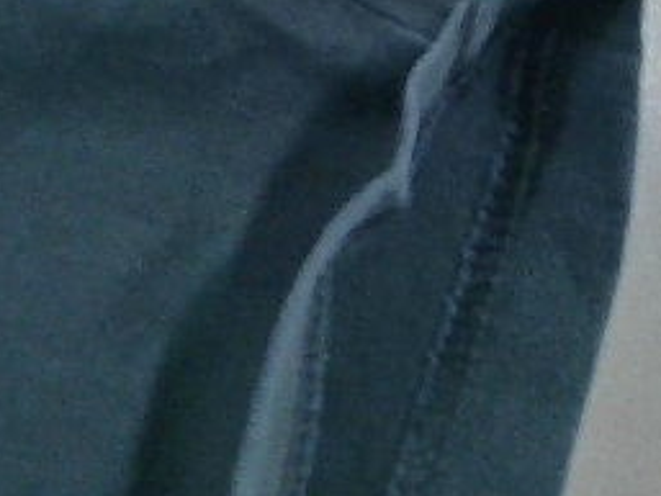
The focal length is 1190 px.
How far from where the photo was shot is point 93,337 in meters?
0.157

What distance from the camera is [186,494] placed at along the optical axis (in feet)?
0.512

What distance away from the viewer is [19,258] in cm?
15.7

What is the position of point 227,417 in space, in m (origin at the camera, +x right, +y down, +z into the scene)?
(-0.013, 0.022, 0.157)

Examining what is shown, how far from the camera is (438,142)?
16.3 cm

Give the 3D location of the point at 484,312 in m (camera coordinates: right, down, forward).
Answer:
(0.020, 0.008, 0.159)

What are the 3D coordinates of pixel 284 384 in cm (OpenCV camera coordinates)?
(-0.6, 1.8, 15.8)

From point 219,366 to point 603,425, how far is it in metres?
0.059

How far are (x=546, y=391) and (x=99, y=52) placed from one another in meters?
0.074

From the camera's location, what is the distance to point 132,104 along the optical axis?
15.9cm

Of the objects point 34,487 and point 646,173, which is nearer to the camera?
point 34,487

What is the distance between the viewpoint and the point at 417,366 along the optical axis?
0.158m

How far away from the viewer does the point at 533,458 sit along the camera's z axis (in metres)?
0.156

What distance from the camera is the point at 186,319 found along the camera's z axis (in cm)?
15.9

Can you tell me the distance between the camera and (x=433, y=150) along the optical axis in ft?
0.533

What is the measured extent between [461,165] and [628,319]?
38 mm

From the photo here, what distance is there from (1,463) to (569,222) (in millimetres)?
79

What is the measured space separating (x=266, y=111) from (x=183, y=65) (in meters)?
0.013

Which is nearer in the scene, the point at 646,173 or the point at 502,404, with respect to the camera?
the point at 502,404

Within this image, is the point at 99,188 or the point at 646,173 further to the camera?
the point at 646,173

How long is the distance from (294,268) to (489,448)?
0.112ft
